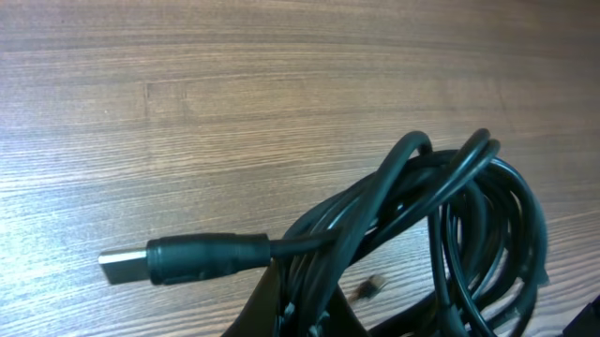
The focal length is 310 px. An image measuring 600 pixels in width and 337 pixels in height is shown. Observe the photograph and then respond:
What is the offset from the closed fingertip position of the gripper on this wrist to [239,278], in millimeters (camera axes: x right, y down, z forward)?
(-55, 66, 183)

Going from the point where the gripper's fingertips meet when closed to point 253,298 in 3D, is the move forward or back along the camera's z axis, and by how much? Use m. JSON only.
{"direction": "back", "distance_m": 0.027}

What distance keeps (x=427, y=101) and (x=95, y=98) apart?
388mm

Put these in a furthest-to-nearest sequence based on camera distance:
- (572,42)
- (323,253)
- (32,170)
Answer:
(572,42)
(32,170)
(323,253)

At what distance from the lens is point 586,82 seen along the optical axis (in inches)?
20.57

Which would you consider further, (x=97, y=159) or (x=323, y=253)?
(x=97, y=159)

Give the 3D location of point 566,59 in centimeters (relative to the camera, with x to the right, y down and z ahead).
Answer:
(46.6, -19.3, 52.7)

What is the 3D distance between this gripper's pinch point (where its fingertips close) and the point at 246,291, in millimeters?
203

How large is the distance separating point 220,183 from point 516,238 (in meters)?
0.245

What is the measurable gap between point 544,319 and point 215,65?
48.2cm

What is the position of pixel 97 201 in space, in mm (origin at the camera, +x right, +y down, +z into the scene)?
(-179, 28, 264)

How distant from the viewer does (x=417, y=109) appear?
398 mm

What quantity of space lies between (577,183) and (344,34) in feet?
1.324

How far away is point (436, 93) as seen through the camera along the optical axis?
416 millimetres

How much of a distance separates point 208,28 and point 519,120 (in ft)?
1.482

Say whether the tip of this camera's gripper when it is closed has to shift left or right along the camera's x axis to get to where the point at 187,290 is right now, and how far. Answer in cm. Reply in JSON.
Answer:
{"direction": "left", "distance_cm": 9.7}

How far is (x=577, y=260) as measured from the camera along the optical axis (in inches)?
15.58

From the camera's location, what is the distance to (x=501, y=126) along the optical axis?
43.2 centimetres

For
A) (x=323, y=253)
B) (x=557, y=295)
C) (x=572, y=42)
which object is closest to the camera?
(x=323, y=253)

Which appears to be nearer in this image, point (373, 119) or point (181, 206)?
point (181, 206)

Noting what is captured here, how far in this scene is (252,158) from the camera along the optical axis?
1.035 ft

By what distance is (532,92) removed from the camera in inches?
18.69

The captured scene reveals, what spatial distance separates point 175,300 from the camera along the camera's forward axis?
25.9cm

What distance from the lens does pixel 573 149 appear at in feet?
1.511

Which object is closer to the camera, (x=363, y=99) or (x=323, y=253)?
(x=323, y=253)

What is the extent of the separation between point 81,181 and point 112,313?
0.382 ft

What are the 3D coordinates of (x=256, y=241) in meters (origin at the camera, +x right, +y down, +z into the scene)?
(-0.012, 0.019, 0.080)
